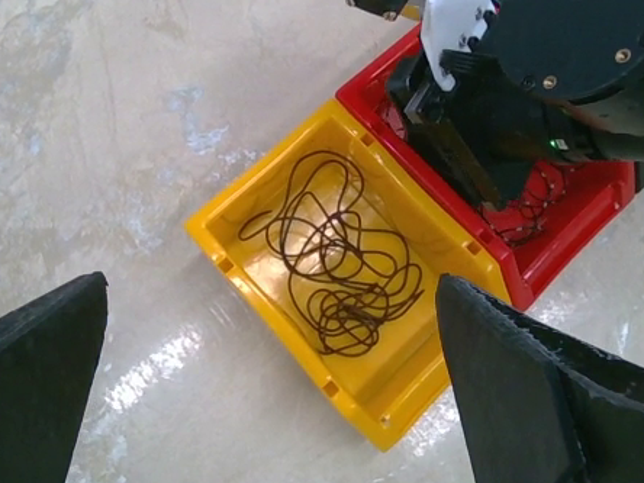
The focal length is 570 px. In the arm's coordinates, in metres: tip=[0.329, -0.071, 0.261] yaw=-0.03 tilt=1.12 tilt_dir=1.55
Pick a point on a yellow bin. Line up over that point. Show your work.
Yellow bin: at (383, 387)
Going straight down, the gripper lands at: (286, 323)
Error right in the image ≈ 0.062 m
Error up in the image ≈ -0.038 m
Image right, in the arm's axes = (cos(yaw), sin(yaw)) = (cos(-0.03), sin(-0.03)) = (1.000, -0.030)
Image up, in the arm's axes = (-sin(yaw), cos(yaw)) = (0.030, 1.000)
Move = error right × image right + error up × image up = 0.062 × (1.000, -0.030) + (-0.038) × (0.030, 1.000) = (0.061, -0.040) m
New position = tip + move = (0.329, -0.071) + (0.061, -0.040) = (0.390, -0.111) m
Length of the move = √(0.061² + (-0.040)²) = 0.073 m
Lined up to begin with (within 0.02 m)? 0.073 ≥ 0.02, so no
